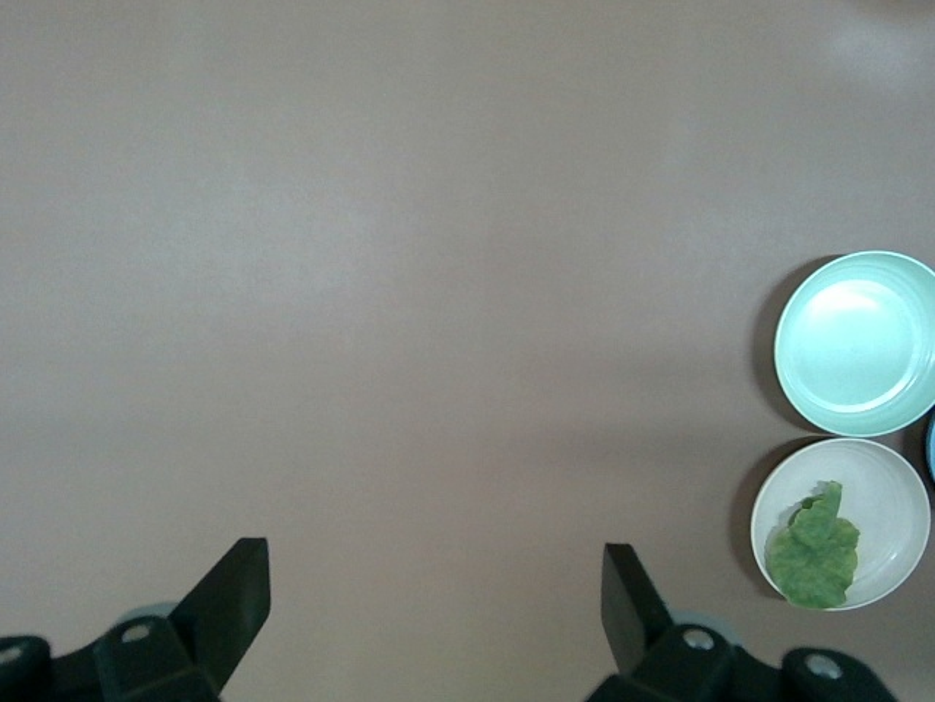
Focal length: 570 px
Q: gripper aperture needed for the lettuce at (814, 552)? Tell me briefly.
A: Roughly 9.5 centimetres.
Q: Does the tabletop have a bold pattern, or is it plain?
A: Plain, with soft light reflections
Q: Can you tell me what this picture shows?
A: Two black gripper fingers hover over a mostly bare greyish-beige surface, with an empty pale turquoise dish and a white dish holding a green leaf at the right, plus a sliver of something blue at the edge.
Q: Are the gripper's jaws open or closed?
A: Open
